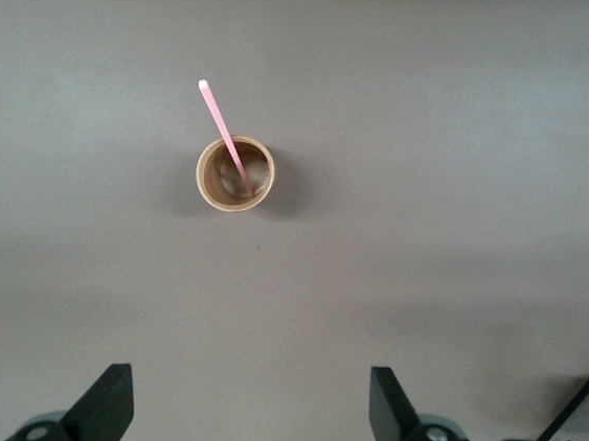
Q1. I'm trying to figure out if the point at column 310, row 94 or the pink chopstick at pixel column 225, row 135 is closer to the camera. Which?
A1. The pink chopstick at pixel column 225, row 135.

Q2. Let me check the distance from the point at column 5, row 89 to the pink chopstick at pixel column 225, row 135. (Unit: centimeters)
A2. Roughly 35.5 cm.

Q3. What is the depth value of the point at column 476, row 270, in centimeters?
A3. Roughly 56.9 cm from the viewpoint.

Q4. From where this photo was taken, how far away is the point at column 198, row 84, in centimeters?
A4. I'd estimate 52.7 cm.

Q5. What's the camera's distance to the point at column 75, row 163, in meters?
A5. It's about 0.541 m away.

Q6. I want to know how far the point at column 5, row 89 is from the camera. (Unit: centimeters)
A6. About 52.5 cm.

